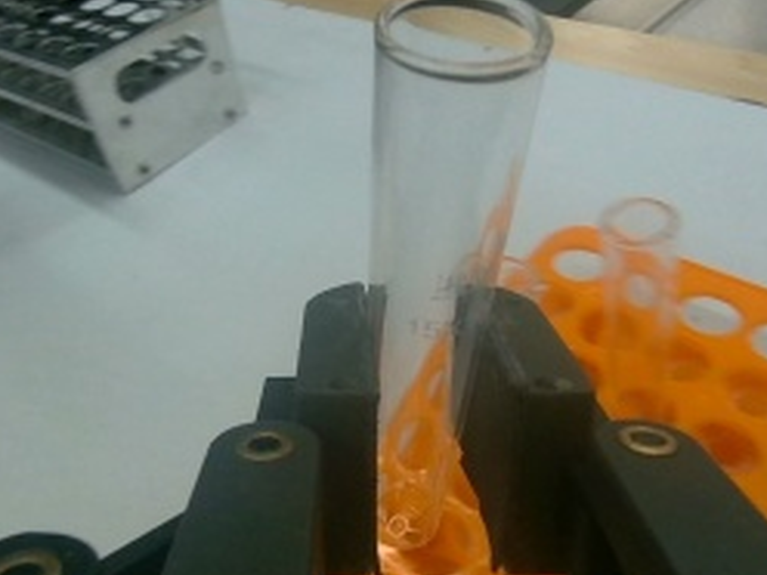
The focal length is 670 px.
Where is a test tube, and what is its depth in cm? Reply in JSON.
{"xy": [638, 221], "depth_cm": 30.9}
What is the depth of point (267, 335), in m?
0.296
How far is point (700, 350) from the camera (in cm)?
19.9
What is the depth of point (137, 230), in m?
0.361
